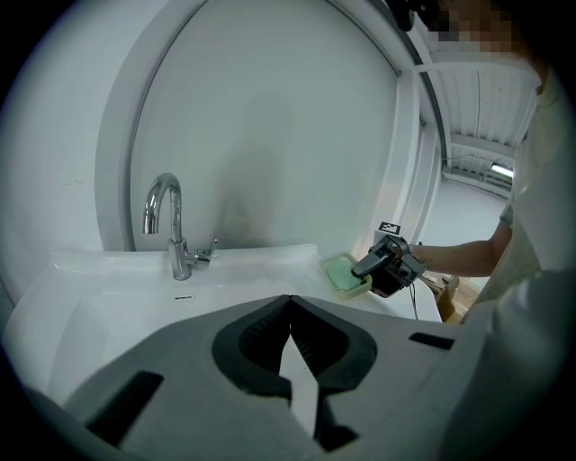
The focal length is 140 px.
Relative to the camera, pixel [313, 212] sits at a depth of 707 mm.
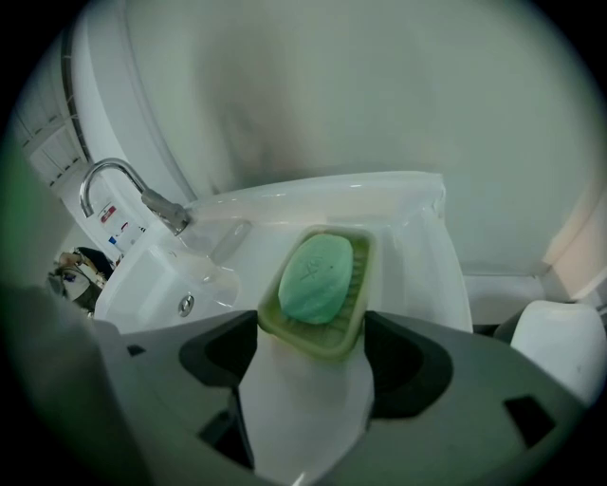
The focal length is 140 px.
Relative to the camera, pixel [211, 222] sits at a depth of 271 mm.
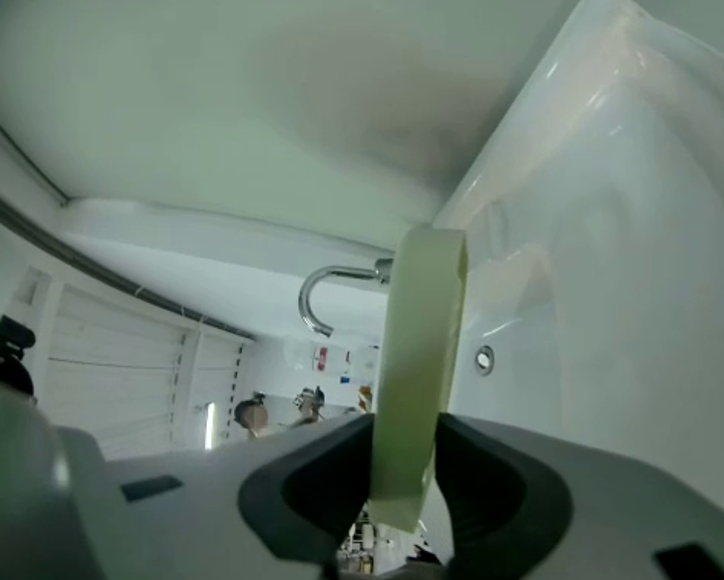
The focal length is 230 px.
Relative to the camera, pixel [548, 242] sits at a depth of 179 mm.
